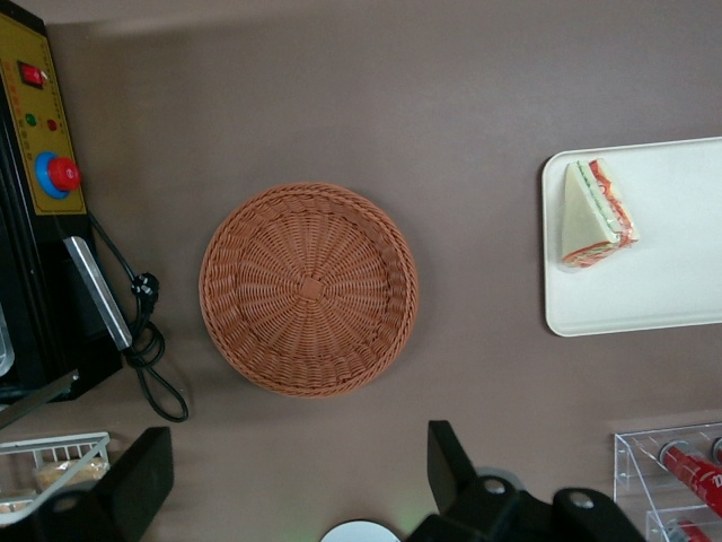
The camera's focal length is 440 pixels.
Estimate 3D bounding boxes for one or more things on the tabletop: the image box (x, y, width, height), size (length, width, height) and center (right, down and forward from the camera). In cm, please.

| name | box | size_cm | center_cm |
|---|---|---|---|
| round wicker basket | [200, 183, 219, 214] | [28.3, 28.2, 5.6] | [-7.0, 2.7, 61.3] |

